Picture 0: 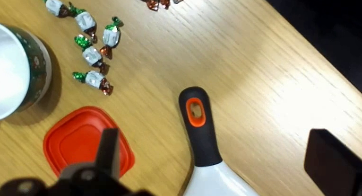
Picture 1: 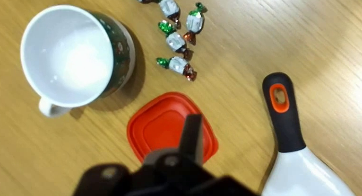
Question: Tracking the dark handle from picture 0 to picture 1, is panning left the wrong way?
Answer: yes

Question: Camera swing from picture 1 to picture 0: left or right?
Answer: right

